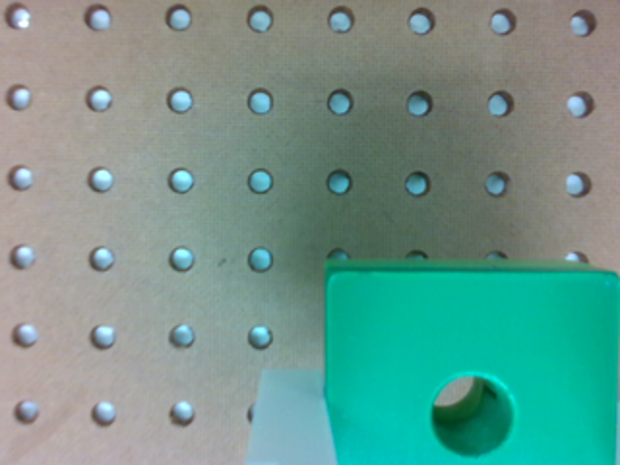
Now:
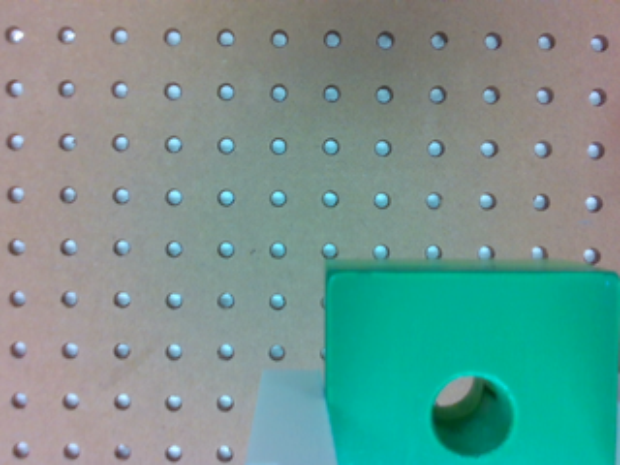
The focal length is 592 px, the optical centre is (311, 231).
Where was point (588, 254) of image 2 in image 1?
out of view
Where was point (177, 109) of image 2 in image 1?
[103, 46]
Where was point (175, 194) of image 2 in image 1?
[103, 176]
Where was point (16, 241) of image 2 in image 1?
out of view
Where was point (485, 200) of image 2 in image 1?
[570, 181]
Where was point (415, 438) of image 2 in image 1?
moved
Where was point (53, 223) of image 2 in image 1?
out of view
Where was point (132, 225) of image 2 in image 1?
[38, 224]
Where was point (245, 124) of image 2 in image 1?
[207, 69]
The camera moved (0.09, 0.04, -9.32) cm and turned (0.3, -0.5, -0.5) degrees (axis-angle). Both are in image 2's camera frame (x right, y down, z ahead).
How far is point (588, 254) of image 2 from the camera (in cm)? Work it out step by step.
In image 1: out of view, so can't triangulate
Depth by eye ≈ 27.9 cm
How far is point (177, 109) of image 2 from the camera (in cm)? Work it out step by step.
In image 1: (103, 46)
Lens distortion: small
Without the rotation = (103, 46) rotated by (-0.3, 0.5, 0.5) degrees = (111, 48)
Parallax in x = 111 - 177 = -66 px
Pixels from centre = 111 - 311 = -200 px
Depth = (focal length * move right - pixels from centre * move ahead) / parallax = (592 * 0.09 - (-200) * (-9.32)) / (-66) = (53.28 - 1864) / (-66) = -1810.72 / (-66) = 27.4 cm
